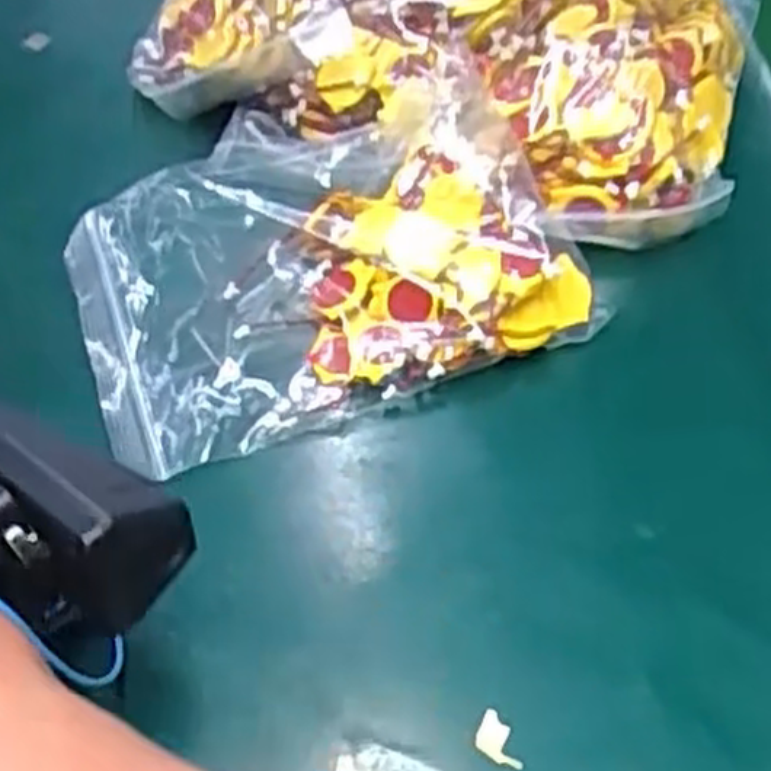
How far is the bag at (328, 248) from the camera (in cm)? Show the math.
Edge pixels: (83, 345), (533, 189)
Physical size ≈ 16.3 cm
Apparent size = √((533 − 83)² + (345 − 189)²) = 476 px
Focal length ≈ 1110 px
Depth = focal length × physical size ÷ apparent size = 1110 × 16.3 ÷ 476 = 38.0 cm
